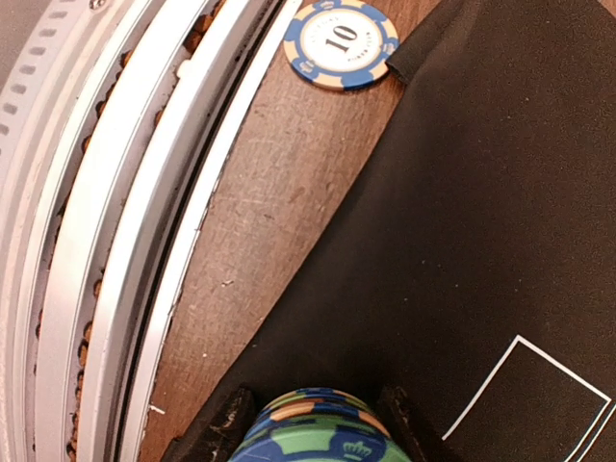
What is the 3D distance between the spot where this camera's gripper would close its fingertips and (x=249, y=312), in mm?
36

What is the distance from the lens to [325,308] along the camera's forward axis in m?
0.092

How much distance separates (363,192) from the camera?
0.299ft

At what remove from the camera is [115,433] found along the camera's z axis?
10.1 centimetres

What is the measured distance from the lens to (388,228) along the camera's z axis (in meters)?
0.091

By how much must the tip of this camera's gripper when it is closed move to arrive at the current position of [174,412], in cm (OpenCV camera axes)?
(-5.1, 1.1, 0.5)

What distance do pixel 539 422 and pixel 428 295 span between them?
74 millimetres

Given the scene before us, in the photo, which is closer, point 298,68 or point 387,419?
point 387,419

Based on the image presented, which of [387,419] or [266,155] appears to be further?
[266,155]

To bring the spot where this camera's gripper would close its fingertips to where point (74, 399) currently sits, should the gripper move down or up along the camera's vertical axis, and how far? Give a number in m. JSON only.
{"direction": "down", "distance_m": 0.020}

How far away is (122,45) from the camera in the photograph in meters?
0.106

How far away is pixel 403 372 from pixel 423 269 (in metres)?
0.032

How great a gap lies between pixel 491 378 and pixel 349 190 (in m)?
0.078

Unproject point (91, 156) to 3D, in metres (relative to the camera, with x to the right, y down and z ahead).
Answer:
(-0.085, -0.028, 0.104)

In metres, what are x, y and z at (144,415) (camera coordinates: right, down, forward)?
(-0.063, 0.070, 0.098)

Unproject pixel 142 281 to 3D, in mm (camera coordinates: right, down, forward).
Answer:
(-58, 18, 101)

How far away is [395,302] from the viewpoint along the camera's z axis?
0.091 m

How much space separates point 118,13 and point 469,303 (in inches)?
7.08

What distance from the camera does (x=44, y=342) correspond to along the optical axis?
4.01 inches

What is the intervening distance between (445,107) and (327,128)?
3.8cm

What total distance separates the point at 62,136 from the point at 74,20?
6.4 centimetres

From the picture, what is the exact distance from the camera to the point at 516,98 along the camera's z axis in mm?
90

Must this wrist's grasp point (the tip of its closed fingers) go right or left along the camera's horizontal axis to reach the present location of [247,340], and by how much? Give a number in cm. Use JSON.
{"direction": "left", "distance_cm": 2.2}

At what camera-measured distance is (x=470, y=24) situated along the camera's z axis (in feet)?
0.296
